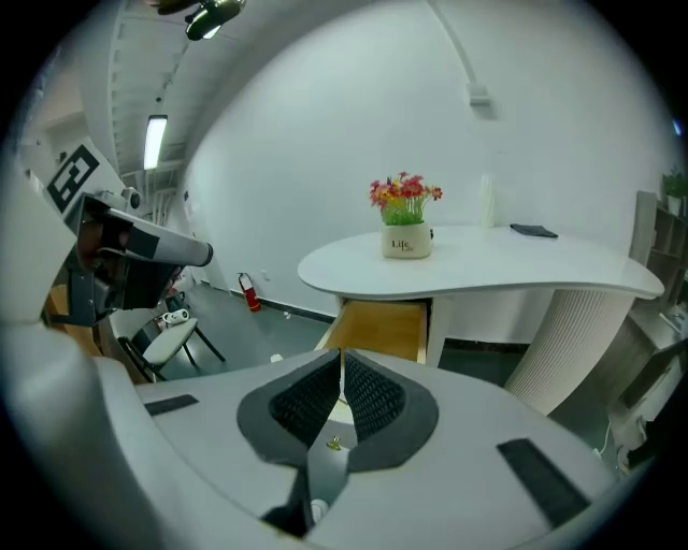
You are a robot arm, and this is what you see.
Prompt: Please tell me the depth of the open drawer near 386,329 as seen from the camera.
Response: 46 cm.

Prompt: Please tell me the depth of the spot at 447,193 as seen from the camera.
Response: 59 cm.

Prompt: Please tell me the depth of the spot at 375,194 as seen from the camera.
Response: 33 cm.

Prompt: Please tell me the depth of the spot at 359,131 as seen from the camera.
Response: 65 cm.

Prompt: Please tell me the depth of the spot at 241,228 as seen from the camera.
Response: 145 cm.

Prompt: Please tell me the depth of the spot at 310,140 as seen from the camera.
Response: 78 cm.

